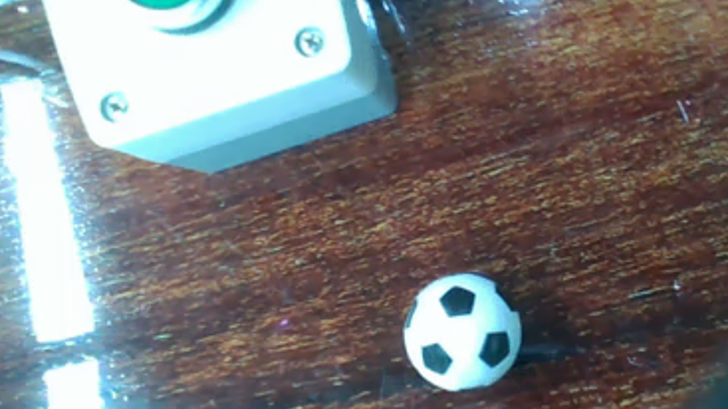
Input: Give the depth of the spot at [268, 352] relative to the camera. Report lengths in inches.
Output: Approximately 11.9 inches.
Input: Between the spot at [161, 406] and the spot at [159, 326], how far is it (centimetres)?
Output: Approximately 2.6 centimetres.
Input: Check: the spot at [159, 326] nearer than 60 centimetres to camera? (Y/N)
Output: Y.
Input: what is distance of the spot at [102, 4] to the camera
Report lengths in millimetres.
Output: Approximately 240 millimetres.
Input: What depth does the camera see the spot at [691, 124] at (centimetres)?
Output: Approximately 28.0 centimetres.
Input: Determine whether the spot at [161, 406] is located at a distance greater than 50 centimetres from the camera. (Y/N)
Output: N.
